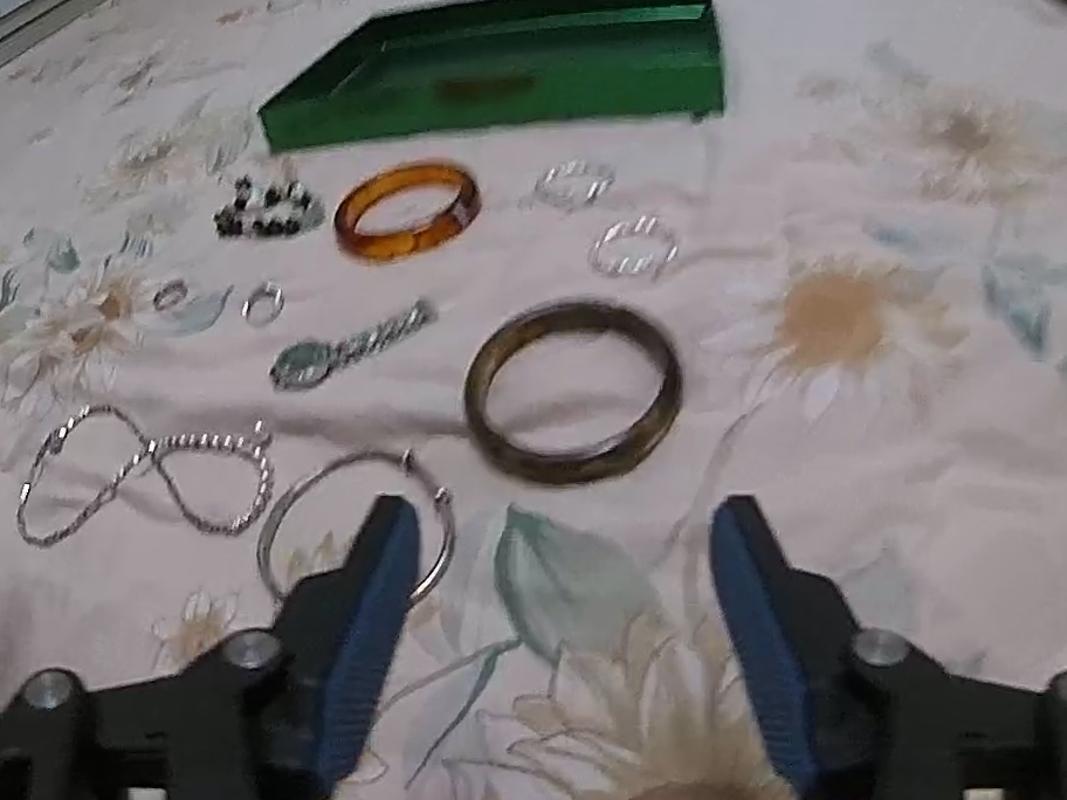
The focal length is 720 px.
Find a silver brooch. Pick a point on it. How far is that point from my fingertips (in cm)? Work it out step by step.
Where the fingertips would meet: at (573, 516), depth ≈ 12.9 cm
Silver brooch: at (350, 346), depth ≈ 28.8 cm
Ahead = object depth − fingertip depth = 28.8 − 12.9 = 15.9 cm
Right of the fingertips ≈ -9.1 cm
Down from the fingertips ≈ -2.5 cm
Total distance = √(ahead² + right² + down²) = √(15.9² + (-9.1)² + (-2.5)²) = 18.5 cm
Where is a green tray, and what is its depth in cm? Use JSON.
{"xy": [531, 95], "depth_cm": 40.4}
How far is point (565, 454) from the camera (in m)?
0.230
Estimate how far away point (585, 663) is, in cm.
17.8
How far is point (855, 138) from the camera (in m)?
0.356
